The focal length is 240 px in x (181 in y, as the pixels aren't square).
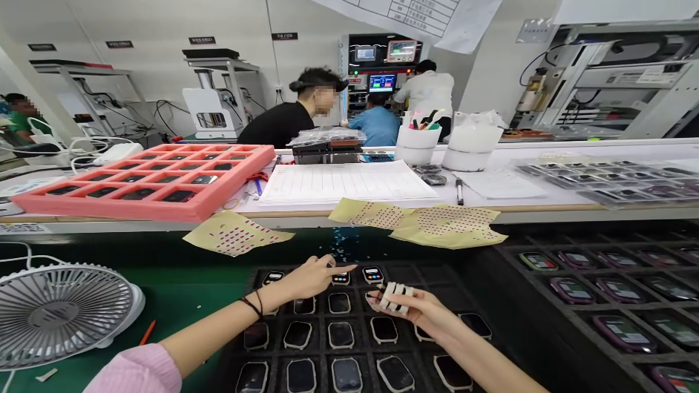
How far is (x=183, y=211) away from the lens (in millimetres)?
310

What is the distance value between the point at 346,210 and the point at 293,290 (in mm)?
179

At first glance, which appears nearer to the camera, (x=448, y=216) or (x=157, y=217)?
(x=157, y=217)

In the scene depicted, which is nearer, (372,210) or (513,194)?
(372,210)

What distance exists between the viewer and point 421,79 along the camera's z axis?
2.29m

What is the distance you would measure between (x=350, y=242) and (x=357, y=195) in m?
0.29

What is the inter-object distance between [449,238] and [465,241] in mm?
28

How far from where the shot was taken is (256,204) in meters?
0.37

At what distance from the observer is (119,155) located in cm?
54.7

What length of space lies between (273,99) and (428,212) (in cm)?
323.8

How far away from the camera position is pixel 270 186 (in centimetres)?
43.6

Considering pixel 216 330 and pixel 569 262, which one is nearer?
pixel 216 330

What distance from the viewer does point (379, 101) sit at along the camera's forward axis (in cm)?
231.6

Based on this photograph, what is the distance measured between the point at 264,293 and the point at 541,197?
48.5 cm

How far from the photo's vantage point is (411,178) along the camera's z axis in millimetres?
482

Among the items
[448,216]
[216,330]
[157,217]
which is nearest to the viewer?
[216,330]

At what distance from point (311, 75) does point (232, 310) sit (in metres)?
1.29

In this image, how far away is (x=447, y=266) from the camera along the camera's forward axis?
1.738ft

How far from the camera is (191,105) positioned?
2019 mm

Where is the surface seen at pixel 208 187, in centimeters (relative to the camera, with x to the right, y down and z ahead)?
(-22.8, -1.8, 36.4)

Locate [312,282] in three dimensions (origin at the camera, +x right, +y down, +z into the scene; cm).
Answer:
(-5.9, 18.3, 36.0)

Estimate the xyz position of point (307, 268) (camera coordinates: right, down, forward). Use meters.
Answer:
(-0.073, 0.167, 0.397)

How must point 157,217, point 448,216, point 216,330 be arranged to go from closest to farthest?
point 216,330 < point 157,217 < point 448,216
